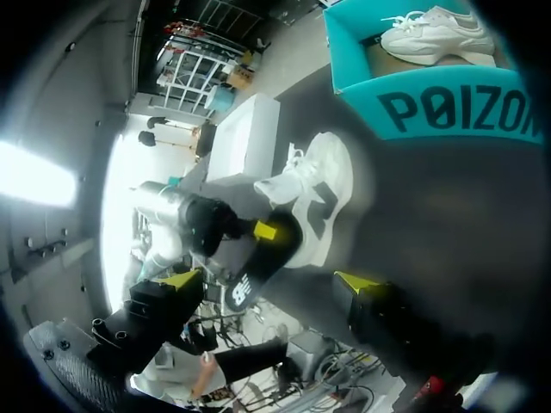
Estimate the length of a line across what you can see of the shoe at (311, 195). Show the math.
Actual size ≈ 21.1 cm
Endpoints: (292, 146), (330, 244)
Size in the image = sqrt((330 - 292)^2 + (244 - 146)^2) = 105 px
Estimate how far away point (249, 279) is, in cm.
32.1
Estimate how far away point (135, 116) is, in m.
3.366
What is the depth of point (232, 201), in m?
0.773
